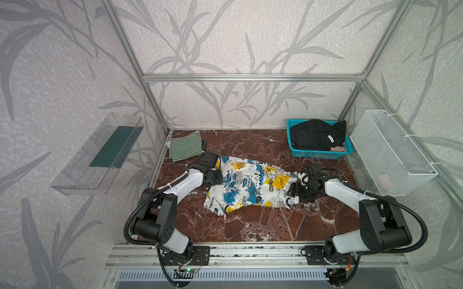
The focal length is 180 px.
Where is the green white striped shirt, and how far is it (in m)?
(181, 148), 1.103 m
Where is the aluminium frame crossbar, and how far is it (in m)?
(147, 77), 0.957 m
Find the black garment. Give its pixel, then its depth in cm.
(316, 135), 106.6 cm
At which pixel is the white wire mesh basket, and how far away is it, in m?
(398, 167), 0.635 m
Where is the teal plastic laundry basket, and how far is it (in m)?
(337, 152), 1.030 m
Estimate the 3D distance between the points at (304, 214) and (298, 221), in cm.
4.7
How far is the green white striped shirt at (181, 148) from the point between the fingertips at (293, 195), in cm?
71.2
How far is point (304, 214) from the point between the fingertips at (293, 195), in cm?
10.1
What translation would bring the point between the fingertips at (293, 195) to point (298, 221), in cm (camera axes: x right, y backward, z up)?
0.7, 5.9, -10.6
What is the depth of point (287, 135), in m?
1.067
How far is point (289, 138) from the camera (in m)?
1.049
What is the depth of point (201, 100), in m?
1.105
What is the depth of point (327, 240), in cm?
68.6
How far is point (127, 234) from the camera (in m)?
0.423
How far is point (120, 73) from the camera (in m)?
0.827
